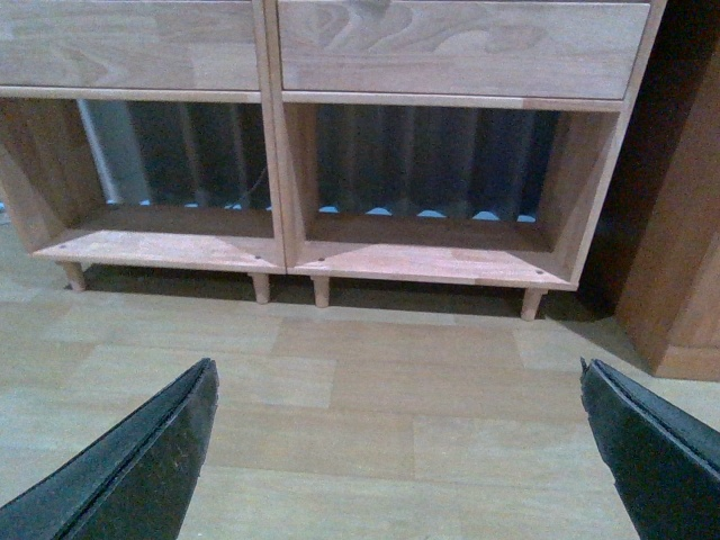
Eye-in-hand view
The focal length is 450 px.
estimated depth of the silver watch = not in view
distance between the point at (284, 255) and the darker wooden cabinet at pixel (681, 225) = 28.8 inches
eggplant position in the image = no eggplant in view
